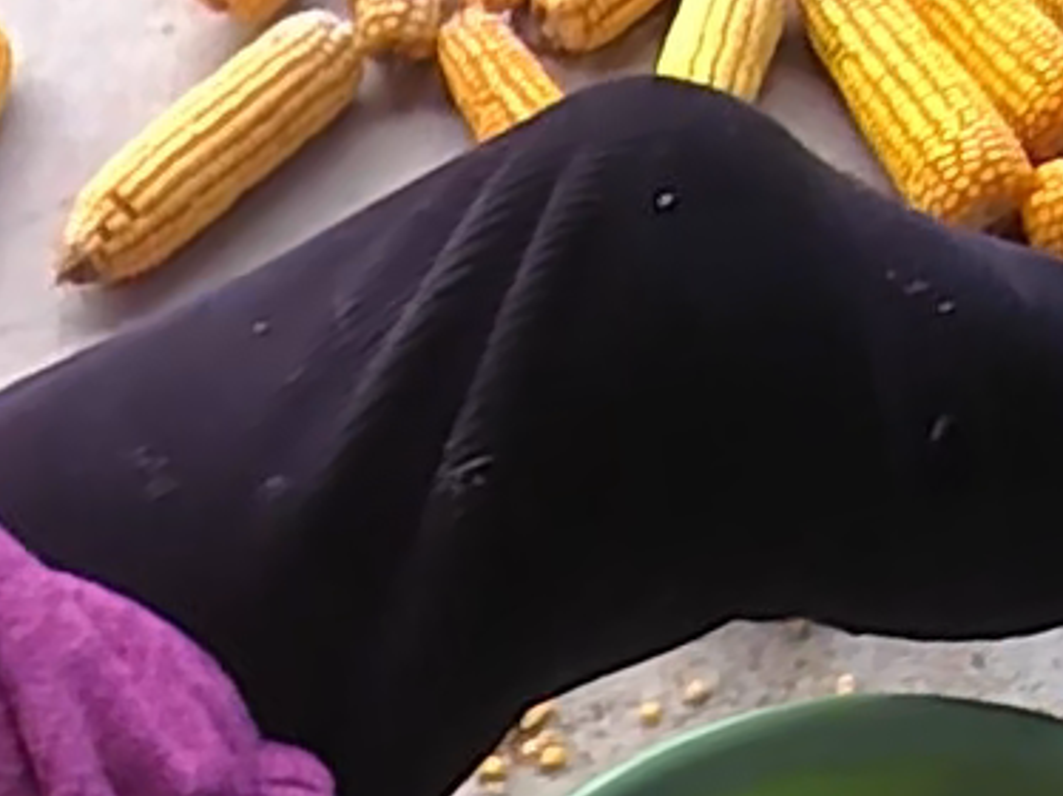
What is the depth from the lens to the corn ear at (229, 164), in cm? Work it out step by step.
Edges: (59, 278), (353, 26)
True size across the view ≈ 17.6 cm
Apparent size = √((353 − 59)² + (278 − 26)²) = 387 px
Focal length ≈ 1650 px
Depth = focal length × true size ÷ apparent size = 1650 × 17.6 ÷ 387 = 75.0 cm
